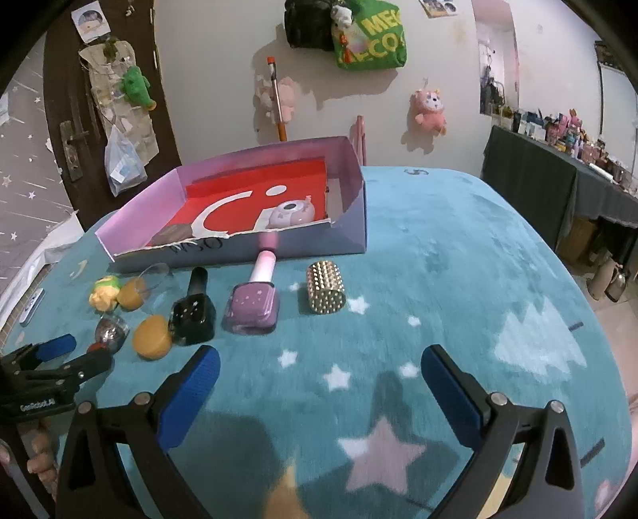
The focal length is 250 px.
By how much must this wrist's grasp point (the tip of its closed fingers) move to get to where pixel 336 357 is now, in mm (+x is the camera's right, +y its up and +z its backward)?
(9, -13, -16)

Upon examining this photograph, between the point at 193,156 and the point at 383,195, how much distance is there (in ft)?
4.481

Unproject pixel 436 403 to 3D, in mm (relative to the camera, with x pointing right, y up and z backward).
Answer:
(65, -71, -112)

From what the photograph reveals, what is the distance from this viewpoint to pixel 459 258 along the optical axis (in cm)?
19.8

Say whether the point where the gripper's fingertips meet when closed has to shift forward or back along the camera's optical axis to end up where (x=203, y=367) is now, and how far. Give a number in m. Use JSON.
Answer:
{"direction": "back", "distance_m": 0.037}

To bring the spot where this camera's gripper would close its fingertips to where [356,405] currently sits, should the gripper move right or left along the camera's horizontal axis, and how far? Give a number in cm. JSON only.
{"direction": "right", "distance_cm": 1.9}

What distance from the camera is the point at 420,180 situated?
344 mm

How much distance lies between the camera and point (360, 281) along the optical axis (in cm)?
19.4

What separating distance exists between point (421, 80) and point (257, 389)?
1.387 m

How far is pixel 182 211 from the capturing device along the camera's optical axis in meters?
0.361

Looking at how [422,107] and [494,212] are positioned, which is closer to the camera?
[494,212]

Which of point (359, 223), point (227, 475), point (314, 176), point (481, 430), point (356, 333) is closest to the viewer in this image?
point (481, 430)

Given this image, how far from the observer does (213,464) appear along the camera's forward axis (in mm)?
98

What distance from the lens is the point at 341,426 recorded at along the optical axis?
0.370 feet

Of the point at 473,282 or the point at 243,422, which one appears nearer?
the point at 243,422

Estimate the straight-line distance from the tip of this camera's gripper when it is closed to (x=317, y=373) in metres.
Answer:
0.023

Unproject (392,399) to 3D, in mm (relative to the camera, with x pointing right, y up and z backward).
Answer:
(41, -68, -120)

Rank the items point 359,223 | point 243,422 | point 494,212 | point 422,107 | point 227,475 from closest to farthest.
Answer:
point 227,475, point 243,422, point 359,223, point 494,212, point 422,107

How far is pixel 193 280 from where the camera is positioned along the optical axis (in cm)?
19.5

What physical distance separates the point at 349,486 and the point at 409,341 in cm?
9.6

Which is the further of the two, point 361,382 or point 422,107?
point 422,107

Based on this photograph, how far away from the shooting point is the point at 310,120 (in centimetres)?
105.9

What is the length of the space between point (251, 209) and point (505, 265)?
313mm

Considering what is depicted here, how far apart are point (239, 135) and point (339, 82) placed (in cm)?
59.9

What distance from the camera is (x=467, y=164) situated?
3.676ft

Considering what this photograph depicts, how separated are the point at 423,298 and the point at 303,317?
0.090 metres

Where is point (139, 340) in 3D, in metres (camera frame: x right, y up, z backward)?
(-0.140, -0.049, -0.147)
